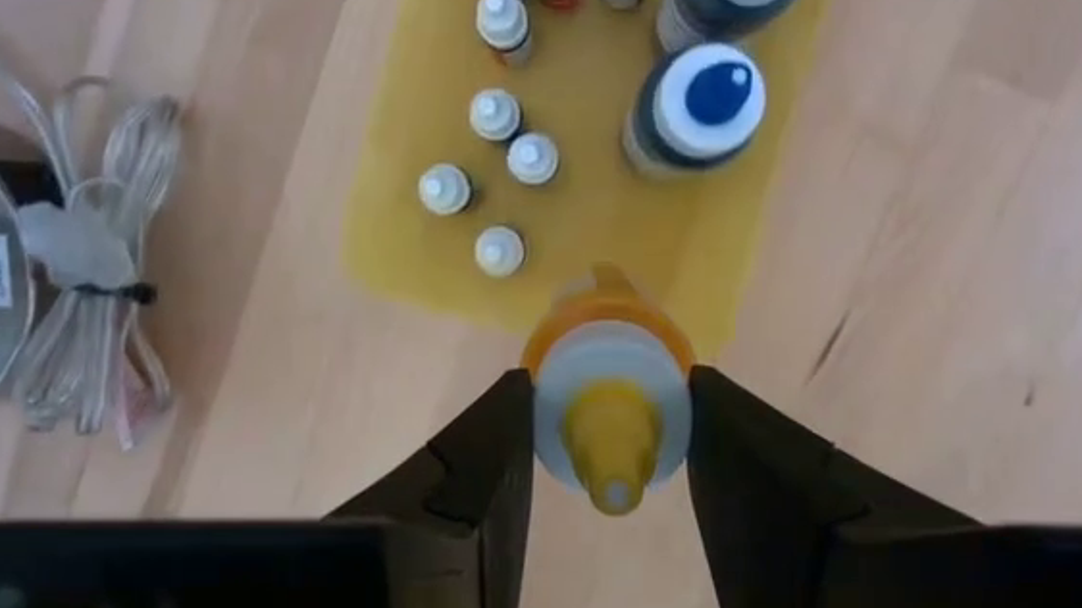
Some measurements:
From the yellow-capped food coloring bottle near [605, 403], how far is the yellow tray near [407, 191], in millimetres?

approximately 191 millimetres

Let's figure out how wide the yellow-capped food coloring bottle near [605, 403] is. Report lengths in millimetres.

approximately 35 millimetres

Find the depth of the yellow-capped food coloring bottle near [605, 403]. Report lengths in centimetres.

approximately 9.3 centimetres

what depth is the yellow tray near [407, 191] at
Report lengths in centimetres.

approximately 26.1 centimetres

